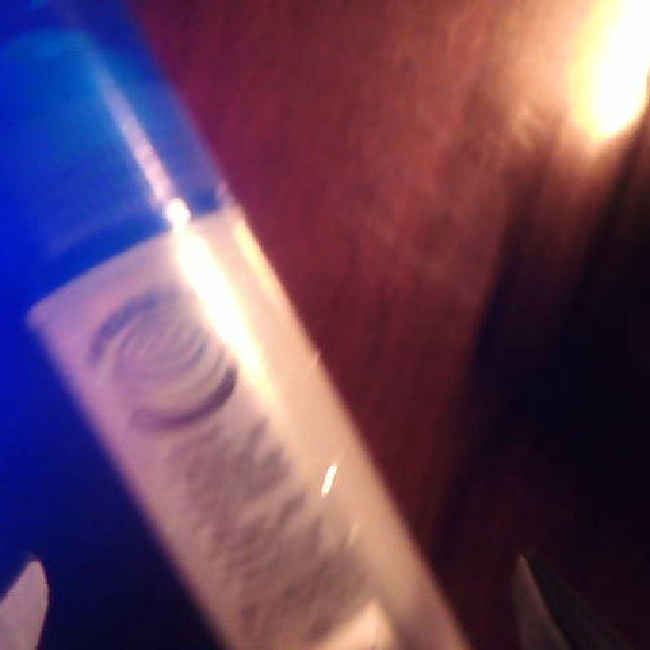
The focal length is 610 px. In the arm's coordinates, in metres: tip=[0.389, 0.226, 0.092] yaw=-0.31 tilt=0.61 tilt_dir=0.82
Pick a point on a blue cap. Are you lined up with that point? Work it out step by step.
Blue cap: pixel (73, 142)
Going straight down, the gripper lands at: (278, 558)
Gap right in the picture ≈ -0.031 m
Gap up in the picture ≈ 0.064 m
Picture right, in the arm's axes = (cos(yaw), sin(yaw)) = (cos(-0.31), sin(-0.31)) = (0.952, -0.305)
Picture up, in the arm's axes = (-sin(yaw), cos(yaw)) = (0.305, 0.952)
Move = gap right · picture right + gap up · picture up = -0.031 · (0.952, -0.305) + 0.064 · (0.305, 0.952) = (-0.010, 0.070) m
New position = tip + move = (0.389, 0.226) + (-0.010, 0.070) = (0.379, 0.296) m
Distance to move = √((-0.010)² + 0.070²) = 0.071 m
Lined up (within 0.02 m)? 0.071 ≥ 0.02, so no
